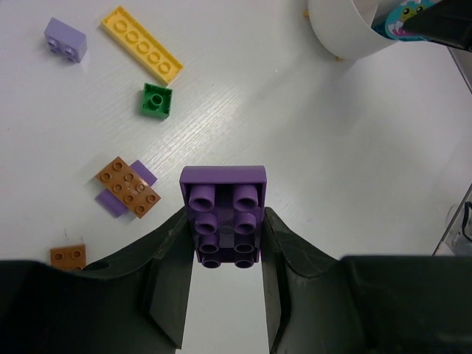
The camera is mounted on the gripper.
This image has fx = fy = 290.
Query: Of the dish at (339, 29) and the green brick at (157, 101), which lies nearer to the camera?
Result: the green brick
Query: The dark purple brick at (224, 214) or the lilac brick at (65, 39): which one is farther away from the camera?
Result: the lilac brick
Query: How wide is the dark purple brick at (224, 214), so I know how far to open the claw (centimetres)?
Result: 3cm
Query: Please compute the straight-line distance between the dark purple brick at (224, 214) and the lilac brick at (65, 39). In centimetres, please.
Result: 28cm
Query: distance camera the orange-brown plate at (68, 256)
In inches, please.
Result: 11in
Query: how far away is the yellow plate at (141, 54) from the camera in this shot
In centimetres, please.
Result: 33cm
